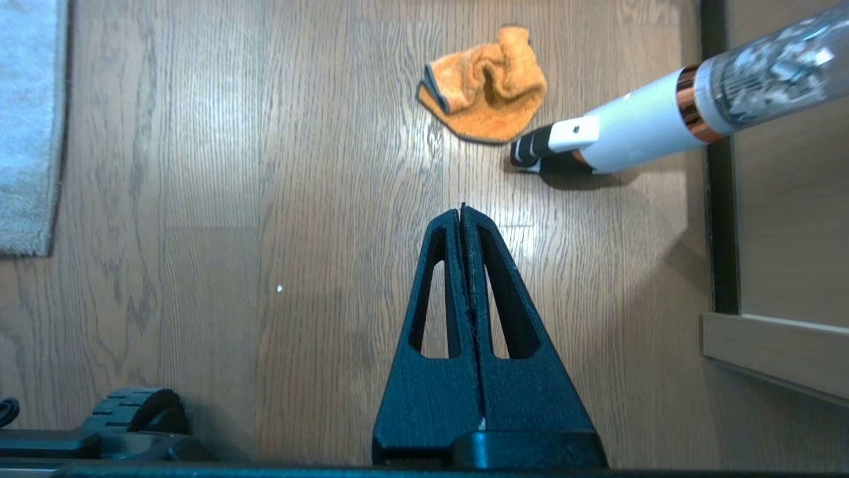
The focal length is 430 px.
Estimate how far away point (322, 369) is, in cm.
57.2
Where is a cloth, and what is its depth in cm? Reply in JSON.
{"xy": [487, 86], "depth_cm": 58.3}
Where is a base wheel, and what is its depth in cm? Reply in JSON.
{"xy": [132, 409], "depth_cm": 46.2}
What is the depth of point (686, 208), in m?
0.61
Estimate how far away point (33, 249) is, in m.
0.56
